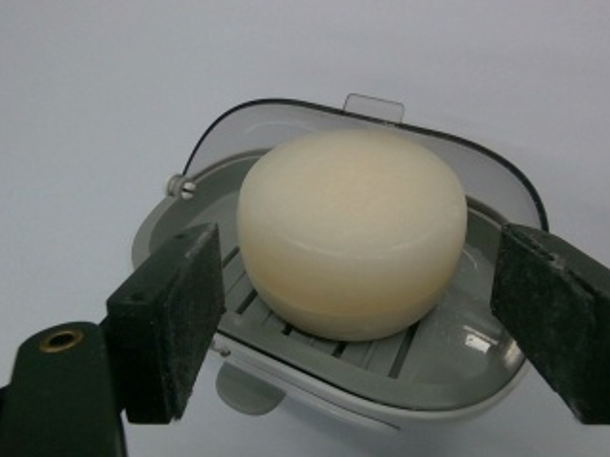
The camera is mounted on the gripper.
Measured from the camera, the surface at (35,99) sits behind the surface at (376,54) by 7.0 centimeters.
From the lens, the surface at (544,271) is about 7.8 centimeters away.
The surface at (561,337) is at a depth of 7.4 centimeters.
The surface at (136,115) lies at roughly 24.4 centimeters from the camera.
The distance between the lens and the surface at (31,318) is 21.4 centimeters.
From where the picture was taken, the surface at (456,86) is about 18.8 centimeters away.
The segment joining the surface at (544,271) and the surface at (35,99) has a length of 31.3 centimeters.
